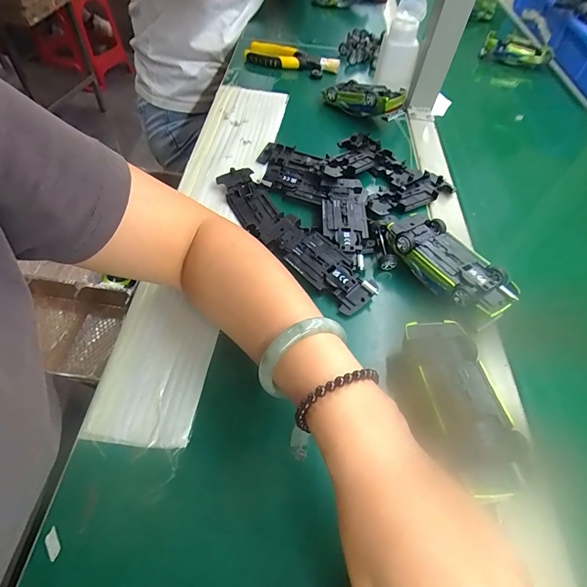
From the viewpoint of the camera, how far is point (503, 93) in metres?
0.802

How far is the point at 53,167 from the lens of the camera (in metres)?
0.211

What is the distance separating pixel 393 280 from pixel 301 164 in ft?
0.657

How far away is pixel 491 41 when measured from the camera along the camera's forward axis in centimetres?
72.4

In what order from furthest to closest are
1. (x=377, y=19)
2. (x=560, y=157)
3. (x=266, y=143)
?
(x=377, y=19) > (x=560, y=157) > (x=266, y=143)

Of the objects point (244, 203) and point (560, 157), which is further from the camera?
point (560, 157)

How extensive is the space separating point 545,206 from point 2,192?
891mm

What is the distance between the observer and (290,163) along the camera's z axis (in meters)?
0.473

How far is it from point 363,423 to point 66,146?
0.763ft

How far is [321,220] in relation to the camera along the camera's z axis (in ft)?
1.304

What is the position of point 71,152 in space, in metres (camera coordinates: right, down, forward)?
(-0.134, -0.085, 0.220)

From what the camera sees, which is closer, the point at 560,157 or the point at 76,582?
the point at 76,582

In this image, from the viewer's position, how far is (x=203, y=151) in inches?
18.80

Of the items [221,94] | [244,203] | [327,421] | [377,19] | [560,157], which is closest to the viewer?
[327,421]

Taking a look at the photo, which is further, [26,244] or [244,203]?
[244,203]

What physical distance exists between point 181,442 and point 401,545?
168 mm

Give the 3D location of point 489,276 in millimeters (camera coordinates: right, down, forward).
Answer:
(181, -15, 336)

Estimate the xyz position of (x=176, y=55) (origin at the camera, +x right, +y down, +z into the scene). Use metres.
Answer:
(-0.239, -0.488, 0.748)

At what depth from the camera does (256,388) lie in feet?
0.966

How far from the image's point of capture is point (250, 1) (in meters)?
0.754

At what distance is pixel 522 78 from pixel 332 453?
2.906 feet

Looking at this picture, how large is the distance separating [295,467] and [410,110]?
547 millimetres

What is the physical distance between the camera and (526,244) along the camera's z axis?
2.686ft
